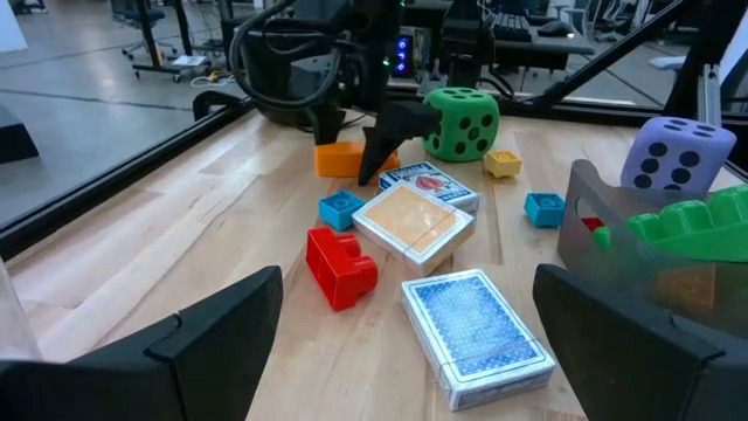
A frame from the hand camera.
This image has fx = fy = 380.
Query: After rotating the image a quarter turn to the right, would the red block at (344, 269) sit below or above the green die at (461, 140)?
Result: above
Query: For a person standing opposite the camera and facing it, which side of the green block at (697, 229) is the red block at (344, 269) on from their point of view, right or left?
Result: right
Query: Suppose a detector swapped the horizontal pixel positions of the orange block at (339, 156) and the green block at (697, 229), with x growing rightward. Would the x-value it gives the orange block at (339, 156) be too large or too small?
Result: too large
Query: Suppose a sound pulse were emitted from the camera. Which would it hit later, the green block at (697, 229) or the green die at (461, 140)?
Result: the green die
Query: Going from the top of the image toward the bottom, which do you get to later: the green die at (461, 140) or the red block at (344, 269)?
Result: the red block
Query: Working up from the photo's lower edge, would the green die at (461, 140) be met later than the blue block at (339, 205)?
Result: yes
